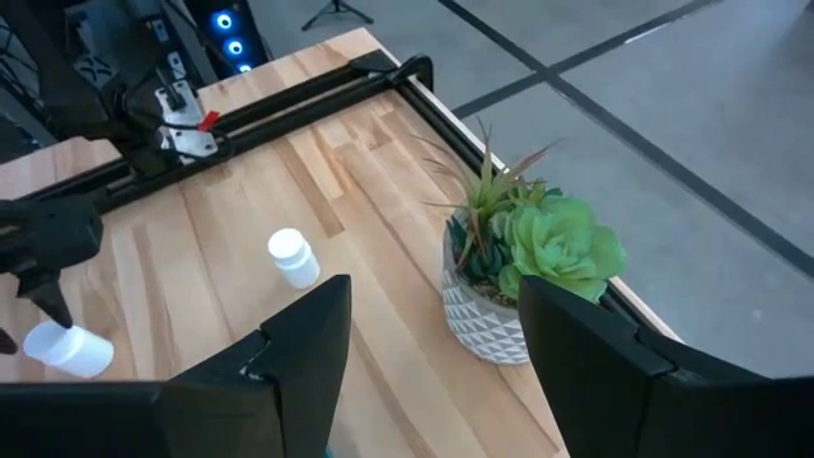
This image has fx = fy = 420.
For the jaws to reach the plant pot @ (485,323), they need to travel 54 millimetres right, 136 millimetres down and 193 millimetres forward.
